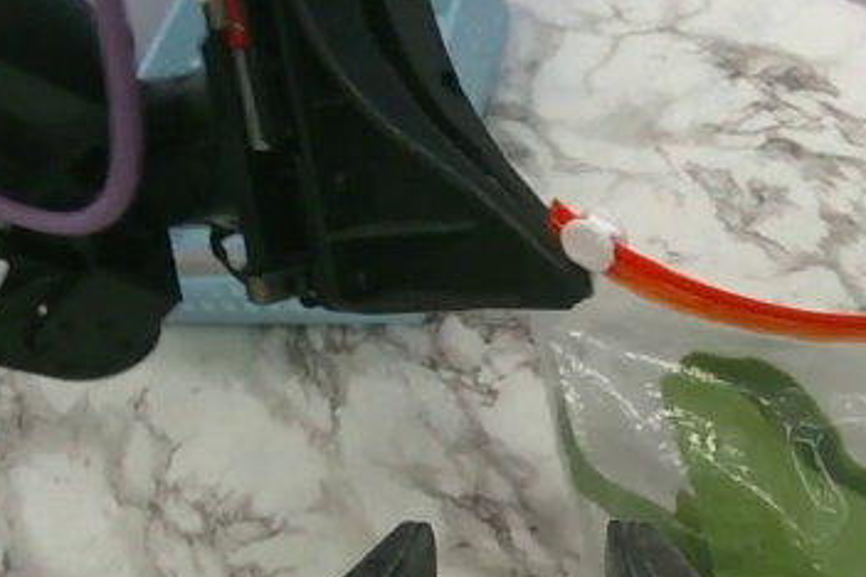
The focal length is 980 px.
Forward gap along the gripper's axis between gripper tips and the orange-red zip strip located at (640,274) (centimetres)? about 12.1 cm
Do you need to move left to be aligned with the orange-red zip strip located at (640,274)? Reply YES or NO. NO
